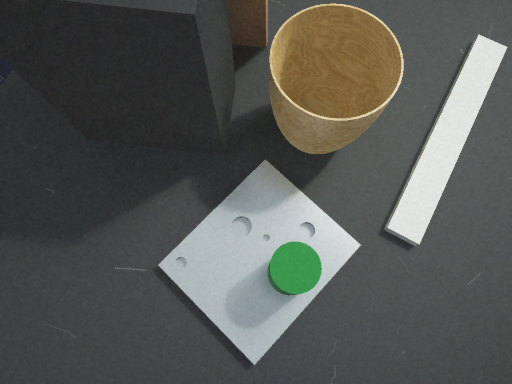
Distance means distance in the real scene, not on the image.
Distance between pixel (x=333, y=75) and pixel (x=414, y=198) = 4.7 inches
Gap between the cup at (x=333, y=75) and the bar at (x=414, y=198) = 2.3 inches
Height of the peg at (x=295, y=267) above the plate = 1.9 inches
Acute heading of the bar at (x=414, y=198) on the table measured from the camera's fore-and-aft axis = 29 degrees
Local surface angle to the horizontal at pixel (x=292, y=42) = 87 degrees
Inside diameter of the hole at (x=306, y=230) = 0.5 inches
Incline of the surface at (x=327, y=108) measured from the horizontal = 1 degree
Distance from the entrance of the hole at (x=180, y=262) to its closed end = 0.2 inches
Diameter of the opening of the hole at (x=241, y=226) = 0.6 inches
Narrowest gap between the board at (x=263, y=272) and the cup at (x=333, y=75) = 0.9 inches
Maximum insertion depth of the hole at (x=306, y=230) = 0.2 inches
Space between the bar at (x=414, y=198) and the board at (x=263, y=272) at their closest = 1.0 inches
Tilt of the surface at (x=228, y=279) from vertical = 90 degrees
